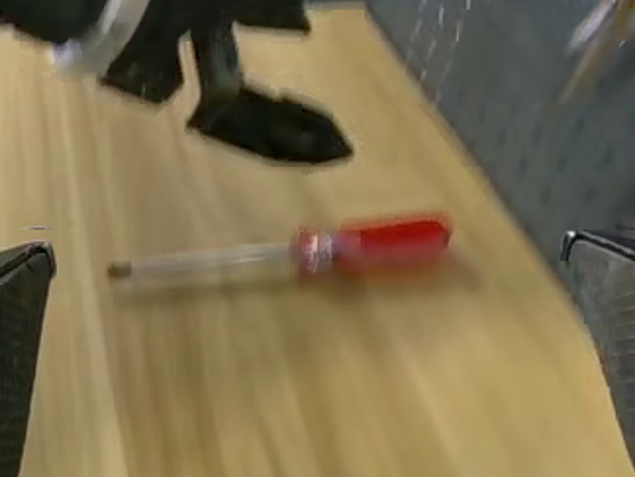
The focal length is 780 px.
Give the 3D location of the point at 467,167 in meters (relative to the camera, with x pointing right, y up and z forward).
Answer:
(0.086, 0.041, 0.461)

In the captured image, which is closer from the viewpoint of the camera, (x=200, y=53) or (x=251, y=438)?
(x=200, y=53)

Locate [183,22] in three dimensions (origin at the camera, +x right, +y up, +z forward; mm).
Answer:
(-46, 74, 259)

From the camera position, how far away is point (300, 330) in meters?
0.37

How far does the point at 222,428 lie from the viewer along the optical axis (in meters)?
0.33

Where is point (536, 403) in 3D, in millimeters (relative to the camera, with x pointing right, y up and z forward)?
(96, -73, 360)

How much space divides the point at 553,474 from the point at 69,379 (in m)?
0.21

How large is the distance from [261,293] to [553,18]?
0.619ft

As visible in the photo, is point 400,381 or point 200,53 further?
point 400,381

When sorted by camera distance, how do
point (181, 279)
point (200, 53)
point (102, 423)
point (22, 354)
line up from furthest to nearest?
1. point (181, 279)
2. point (102, 423)
3. point (200, 53)
4. point (22, 354)

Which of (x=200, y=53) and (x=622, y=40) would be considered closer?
(x=200, y=53)

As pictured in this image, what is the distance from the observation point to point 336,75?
51.4 centimetres

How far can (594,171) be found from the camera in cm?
36.0

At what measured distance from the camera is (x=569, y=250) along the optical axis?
11.1 centimetres

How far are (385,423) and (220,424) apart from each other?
0.232 ft

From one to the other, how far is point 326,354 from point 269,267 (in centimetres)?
5.6

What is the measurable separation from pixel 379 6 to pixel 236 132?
0.892 feet

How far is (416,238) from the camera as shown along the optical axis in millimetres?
404

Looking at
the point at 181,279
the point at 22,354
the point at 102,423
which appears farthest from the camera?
the point at 181,279

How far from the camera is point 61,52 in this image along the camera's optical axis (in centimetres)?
24.2

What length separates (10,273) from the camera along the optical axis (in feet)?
0.28

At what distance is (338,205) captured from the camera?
1.413 ft

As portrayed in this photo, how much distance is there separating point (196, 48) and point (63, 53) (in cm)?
5.1
